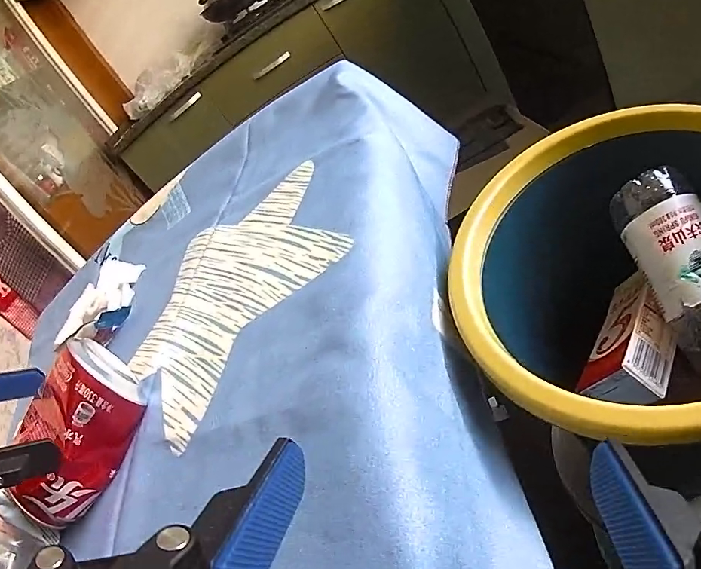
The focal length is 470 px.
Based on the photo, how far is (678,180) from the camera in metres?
0.248

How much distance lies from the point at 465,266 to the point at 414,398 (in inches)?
4.09

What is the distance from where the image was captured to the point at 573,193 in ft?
0.981

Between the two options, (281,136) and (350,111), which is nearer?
(350,111)

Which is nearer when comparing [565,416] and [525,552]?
[525,552]

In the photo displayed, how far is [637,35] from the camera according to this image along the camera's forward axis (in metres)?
0.608

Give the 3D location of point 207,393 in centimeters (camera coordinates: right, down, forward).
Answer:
(-8.2, 5.8, 24.9)

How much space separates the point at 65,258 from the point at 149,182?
65.4cm

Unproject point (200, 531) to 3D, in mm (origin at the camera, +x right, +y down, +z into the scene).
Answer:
(-33, 49, 82)

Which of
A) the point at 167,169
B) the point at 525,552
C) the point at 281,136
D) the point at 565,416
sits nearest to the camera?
the point at 525,552

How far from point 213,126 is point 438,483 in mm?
1693

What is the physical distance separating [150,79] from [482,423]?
2.017 metres

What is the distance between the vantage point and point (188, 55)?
1751 mm

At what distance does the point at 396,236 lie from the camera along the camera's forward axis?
26.1 cm

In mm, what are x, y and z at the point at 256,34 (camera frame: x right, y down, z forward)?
(-365, -873, 1447)

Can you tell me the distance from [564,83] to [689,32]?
564 mm

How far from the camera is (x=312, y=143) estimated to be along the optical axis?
0.400 meters

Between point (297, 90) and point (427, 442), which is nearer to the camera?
point (427, 442)

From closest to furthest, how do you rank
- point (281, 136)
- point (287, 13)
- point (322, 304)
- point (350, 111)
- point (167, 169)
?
point (322, 304) → point (350, 111) → point (281, 136) → point (287, 13) → point (167, 169)

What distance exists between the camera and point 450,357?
0.722 feet

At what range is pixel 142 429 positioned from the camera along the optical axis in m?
0.271

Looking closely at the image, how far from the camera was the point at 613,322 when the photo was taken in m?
0.296

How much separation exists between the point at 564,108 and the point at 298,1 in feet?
3.164
